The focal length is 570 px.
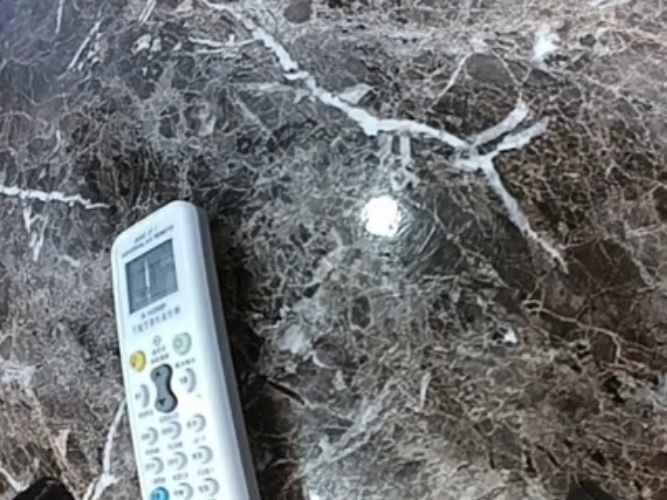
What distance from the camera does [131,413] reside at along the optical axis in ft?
0.674

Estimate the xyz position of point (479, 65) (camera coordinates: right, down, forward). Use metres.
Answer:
(0.052, -0.065, 0.190)

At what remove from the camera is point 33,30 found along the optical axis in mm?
393

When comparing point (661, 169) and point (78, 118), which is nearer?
point (661, 169)

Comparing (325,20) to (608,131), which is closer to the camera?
(608,131)

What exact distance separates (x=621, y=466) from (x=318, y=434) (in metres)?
0.100

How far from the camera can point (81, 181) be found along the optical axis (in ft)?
0.971

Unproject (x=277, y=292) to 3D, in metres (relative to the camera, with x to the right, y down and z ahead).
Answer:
(-0.021, 0.016, 0.211)

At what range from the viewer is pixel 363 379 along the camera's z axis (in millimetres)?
186

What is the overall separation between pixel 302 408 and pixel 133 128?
0.576 ft

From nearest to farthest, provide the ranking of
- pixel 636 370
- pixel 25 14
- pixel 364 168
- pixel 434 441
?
pixel 636 370 < pixel 434 441 < pixel 364 168 < pixel 25 14

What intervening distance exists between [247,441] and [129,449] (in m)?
0.078

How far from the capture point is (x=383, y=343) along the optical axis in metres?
0.186

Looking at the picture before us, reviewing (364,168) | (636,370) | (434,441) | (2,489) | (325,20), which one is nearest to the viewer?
(636,370)

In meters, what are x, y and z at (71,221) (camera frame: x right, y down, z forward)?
(-0.145, -0.016, 0.293)

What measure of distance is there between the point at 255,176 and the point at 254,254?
33mm

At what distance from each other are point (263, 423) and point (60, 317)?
14.7 cm

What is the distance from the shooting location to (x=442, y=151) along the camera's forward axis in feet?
0.626

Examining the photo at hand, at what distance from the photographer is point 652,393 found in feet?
0.460

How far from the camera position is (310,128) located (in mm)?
222

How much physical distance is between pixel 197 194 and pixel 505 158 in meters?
0.134

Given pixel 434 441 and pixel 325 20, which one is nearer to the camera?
pixel 434 441

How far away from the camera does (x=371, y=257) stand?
0.640ft
